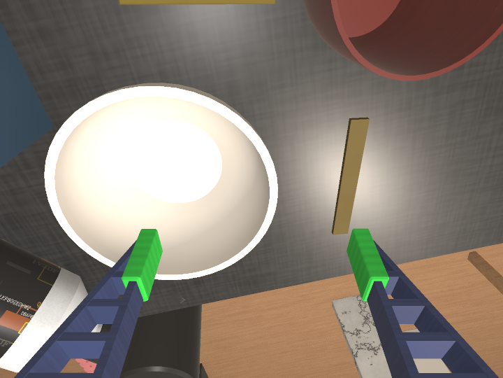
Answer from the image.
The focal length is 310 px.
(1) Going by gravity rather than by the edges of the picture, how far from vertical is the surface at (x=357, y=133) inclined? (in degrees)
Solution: 90 deg.
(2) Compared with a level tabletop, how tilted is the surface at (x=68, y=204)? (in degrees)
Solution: 84 deg.
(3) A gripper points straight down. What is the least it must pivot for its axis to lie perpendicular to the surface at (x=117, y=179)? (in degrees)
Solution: 41 deg.
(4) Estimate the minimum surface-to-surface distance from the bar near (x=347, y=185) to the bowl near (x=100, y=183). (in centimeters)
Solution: 6 cm.
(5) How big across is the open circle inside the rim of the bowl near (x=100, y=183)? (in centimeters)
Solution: 11 cm.
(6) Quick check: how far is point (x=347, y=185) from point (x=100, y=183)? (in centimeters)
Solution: 17 cm.
